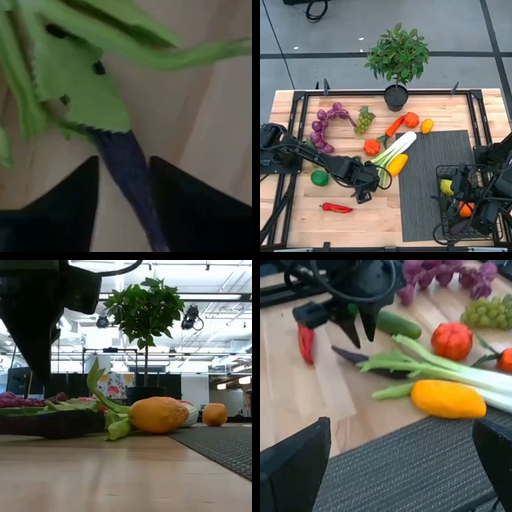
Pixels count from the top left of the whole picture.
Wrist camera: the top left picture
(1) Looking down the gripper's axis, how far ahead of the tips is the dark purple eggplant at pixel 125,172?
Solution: About 4.5 centimetres.
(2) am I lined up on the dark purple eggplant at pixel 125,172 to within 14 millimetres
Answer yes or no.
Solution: No.
